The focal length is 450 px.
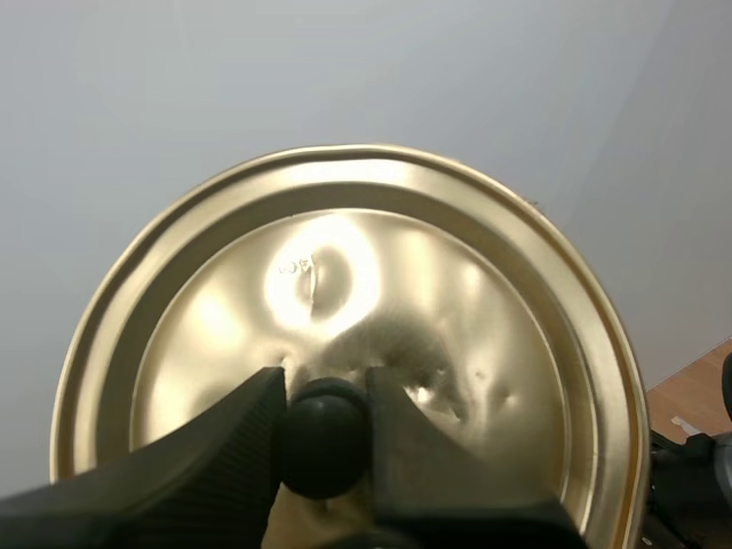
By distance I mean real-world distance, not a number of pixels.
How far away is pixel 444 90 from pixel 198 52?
23.0 cm

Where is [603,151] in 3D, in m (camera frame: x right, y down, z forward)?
(0.264, -0.140, 0.508)

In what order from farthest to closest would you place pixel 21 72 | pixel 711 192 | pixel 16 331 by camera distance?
1. pixel 711 192
2. pixel 16 331
3. pixel 21 72

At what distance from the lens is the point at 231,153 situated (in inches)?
16.15

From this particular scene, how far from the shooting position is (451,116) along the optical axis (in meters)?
0.453

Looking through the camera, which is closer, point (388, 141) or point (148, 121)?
point (148, 121)

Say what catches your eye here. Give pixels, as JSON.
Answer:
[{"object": "round gold metal lid", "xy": [435, 309]}]

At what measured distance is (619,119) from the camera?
500 millimetres

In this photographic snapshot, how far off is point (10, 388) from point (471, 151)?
516 mm

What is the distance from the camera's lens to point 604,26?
1.517ft

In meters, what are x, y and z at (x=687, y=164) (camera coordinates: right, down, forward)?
(0.385, -0.134, 0.540)

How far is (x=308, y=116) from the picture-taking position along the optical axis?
0.417m

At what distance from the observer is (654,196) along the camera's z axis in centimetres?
54.4

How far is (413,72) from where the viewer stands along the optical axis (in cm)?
43.0

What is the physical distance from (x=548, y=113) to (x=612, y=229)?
0.172 meters

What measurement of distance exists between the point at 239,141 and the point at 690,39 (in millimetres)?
501

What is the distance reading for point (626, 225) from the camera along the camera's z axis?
549 millimetres

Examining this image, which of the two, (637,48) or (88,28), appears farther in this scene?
(637,48)
